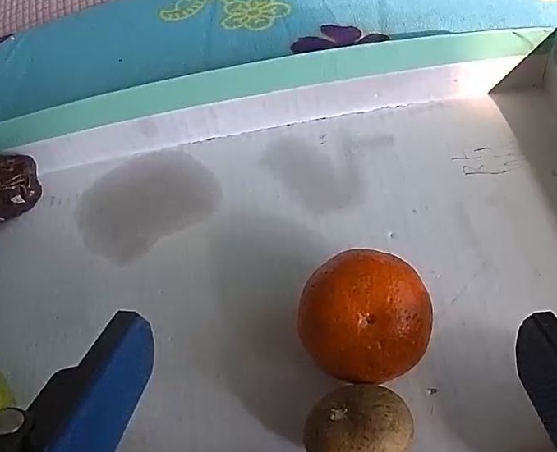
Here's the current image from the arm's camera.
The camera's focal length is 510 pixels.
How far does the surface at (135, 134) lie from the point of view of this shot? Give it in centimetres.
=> 20.1 cm.
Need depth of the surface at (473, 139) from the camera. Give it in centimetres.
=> The depth is 18.3 cm.
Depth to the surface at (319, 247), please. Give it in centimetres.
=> 16.8 cm or so.
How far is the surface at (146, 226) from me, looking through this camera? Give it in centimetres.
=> Its depth is about 18.4 cm.
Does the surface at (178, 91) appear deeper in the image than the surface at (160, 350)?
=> Yes
